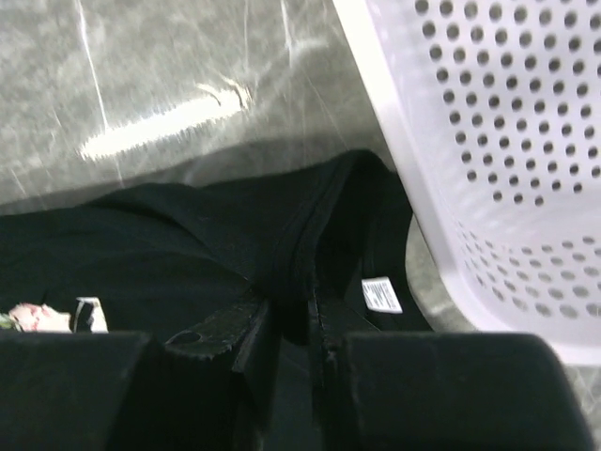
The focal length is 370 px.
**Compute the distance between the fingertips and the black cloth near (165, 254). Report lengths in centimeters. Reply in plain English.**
Distance is 13.1 cm.

